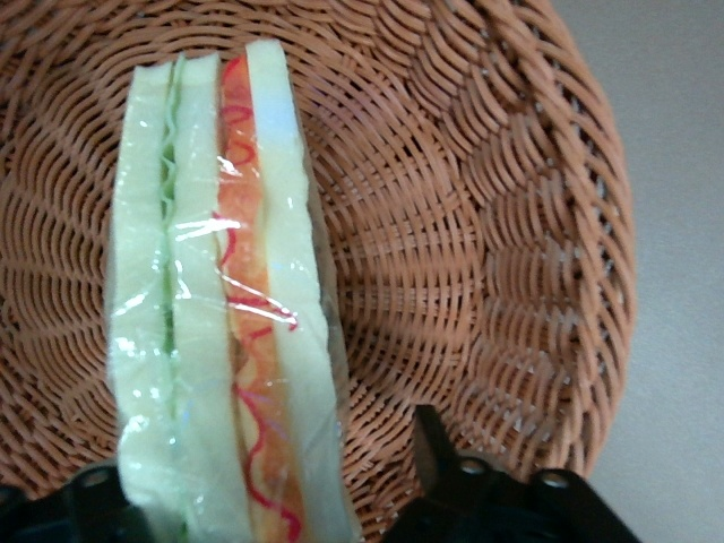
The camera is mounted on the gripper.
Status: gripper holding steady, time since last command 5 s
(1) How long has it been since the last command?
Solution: 5 s
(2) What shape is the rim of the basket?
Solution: Rounded
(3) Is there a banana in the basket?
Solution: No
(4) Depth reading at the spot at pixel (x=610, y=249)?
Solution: Close to 0.13 m.
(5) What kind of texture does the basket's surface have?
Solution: A woven wicker texture
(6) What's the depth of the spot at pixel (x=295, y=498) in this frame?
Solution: Maybe 0.10 m.
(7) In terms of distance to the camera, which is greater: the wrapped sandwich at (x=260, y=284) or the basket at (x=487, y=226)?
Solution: The farther one is the basket.
